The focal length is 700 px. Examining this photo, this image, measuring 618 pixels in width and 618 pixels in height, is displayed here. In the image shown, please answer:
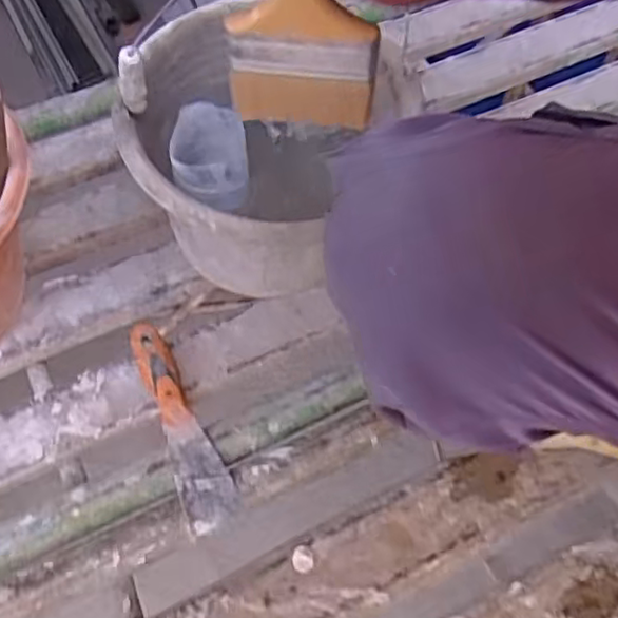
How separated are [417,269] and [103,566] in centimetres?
41.2

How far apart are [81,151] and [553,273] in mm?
637

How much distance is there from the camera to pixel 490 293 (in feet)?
1.103

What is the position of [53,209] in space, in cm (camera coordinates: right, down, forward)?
(-29.1, -11.4, 76.4)

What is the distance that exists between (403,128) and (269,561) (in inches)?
15.47

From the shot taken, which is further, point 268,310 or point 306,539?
point 268,310

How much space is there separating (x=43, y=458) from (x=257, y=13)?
17.17 inches

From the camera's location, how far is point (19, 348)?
680 mm

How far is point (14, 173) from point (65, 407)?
0.230m

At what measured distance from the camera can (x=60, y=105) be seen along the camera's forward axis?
0.844 meters

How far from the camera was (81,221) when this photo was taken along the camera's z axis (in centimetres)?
75.7

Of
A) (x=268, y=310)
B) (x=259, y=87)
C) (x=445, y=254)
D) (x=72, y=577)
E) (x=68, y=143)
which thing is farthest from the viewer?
(x=68, y=143)

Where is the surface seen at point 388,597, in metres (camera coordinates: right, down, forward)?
(0.059, 0.224, 0.604)

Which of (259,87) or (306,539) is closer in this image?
(259,87)

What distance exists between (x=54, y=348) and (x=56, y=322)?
0.026 meters

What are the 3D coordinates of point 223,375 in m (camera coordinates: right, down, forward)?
(-0.085, 0.061, 0.684)

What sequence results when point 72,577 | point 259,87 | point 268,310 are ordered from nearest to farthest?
point 259,87, point 72,577, point 268,310

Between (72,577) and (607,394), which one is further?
(72,577)

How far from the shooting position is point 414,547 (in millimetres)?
623

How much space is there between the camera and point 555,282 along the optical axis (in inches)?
13.15

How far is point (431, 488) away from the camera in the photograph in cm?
65.1

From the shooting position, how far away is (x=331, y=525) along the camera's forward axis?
628 millimetres

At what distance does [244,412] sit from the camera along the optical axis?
0.670 metres
